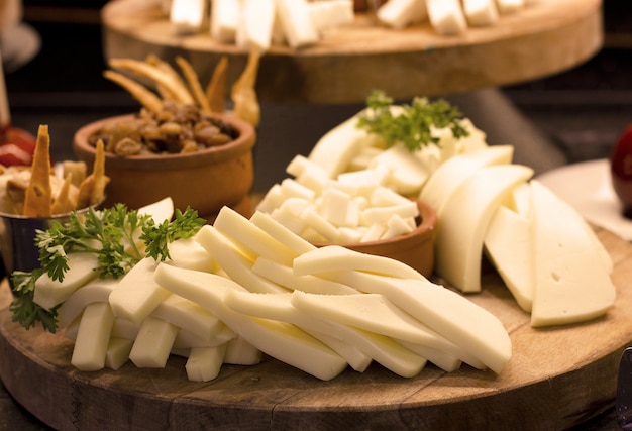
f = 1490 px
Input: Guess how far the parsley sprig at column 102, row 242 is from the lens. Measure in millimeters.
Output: 804mm
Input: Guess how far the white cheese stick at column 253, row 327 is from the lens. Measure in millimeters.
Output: 770mm
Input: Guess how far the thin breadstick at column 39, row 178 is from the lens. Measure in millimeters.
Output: 841mm
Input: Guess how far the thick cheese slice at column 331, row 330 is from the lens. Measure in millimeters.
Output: 762mm
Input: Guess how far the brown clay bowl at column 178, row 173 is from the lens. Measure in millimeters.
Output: 909mm
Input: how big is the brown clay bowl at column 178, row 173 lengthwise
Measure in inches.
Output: 4.3in
